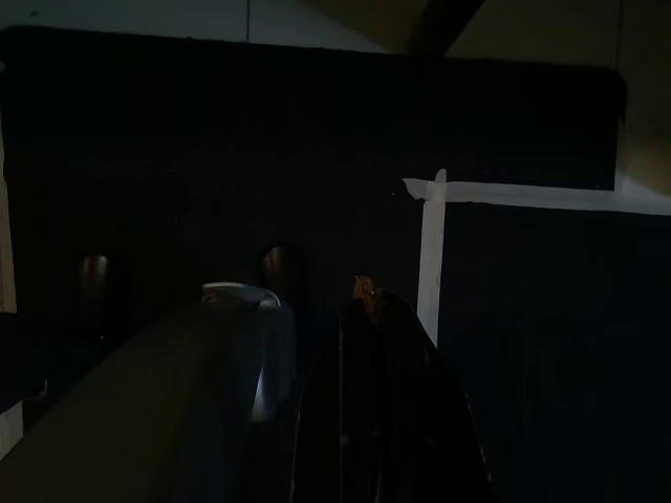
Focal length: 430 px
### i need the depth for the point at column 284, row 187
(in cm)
64.1 centimetres

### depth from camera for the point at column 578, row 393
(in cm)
67.4 centimetres

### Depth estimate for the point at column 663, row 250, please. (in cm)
67.4 centimetres

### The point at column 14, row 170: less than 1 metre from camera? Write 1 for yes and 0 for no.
1

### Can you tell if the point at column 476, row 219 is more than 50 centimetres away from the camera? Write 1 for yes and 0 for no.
1

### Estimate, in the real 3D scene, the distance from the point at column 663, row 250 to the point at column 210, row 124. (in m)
0.739 metres

